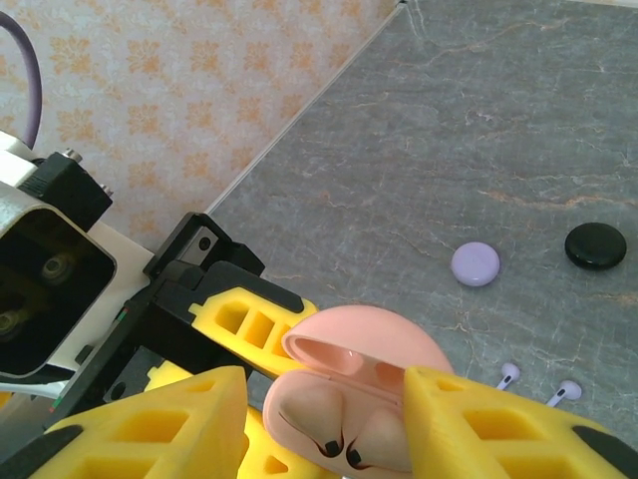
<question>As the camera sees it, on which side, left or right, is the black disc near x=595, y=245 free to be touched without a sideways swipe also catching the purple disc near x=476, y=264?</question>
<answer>right</answer>
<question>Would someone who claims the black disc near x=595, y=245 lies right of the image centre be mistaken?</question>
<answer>no</answer>
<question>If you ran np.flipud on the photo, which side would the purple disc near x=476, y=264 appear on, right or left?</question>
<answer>right</answer>
